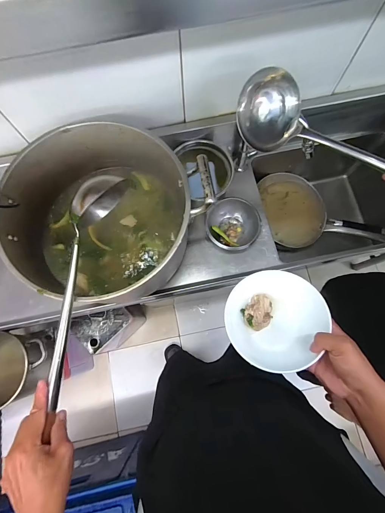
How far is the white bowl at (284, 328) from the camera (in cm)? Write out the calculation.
Opposite edges: (224, 320), (331, 320)
Real span: about 18.9 cm
Apparent span = 331 - 224 = 107 px
Focal length: about 270 px
Distance = focal length * real span / apparent span = 270 * 18.9 / 107 = 47.7 cm
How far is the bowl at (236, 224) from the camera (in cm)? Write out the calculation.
Opposite edges: (205, 224), (261, 224)
Real span: about 15.9 cm
Apparent span = 261 - 205 = 56 px
Distance = focal length * real span / apparent span = 270 * 15.9 / 56 = 76.7 cm
